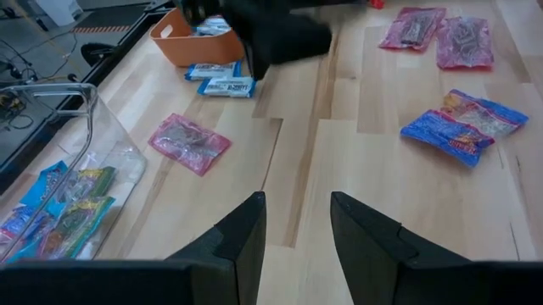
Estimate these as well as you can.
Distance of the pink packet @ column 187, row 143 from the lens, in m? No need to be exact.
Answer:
0.35 metres.
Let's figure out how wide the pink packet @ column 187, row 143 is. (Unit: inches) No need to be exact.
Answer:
2 inches.
